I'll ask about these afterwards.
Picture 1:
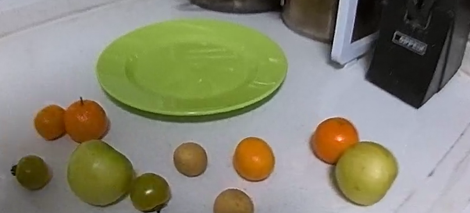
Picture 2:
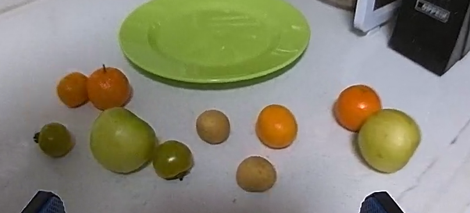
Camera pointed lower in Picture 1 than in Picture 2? no
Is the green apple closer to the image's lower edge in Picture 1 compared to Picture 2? yes
